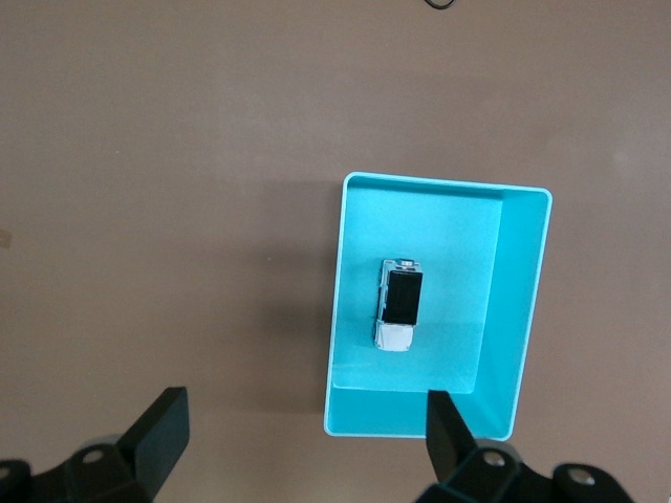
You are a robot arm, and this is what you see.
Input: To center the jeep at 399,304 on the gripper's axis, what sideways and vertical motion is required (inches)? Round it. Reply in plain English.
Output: To line the gripper up with the jeep at 399,304 in its own frame, it should move 4 inches right and 2 inches down.
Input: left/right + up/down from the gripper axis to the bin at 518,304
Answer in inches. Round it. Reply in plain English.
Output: Aligning the claw with the bin at 518,304 in the gripper's frame takes 9 inches right and 2 inches down.
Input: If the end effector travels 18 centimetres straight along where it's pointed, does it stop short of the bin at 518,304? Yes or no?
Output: Yes.
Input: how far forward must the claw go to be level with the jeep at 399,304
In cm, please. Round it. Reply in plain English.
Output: Measured along the approach axis, the fingertips are short of the jeep at 399,304 by 36 centimetres.
